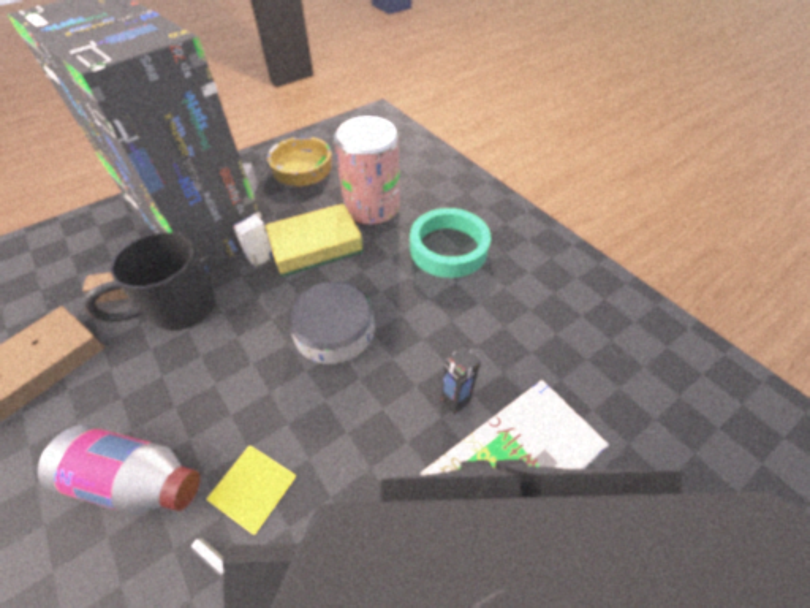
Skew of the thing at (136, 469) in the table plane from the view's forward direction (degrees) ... 75
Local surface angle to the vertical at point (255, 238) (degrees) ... 1
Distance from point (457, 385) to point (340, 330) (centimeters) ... 12.9
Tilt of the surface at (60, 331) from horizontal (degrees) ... 0
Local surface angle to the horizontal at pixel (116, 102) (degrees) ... 90
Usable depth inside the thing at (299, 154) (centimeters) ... 1.9
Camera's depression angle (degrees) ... 52
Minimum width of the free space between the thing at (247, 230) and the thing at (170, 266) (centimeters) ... 5.1
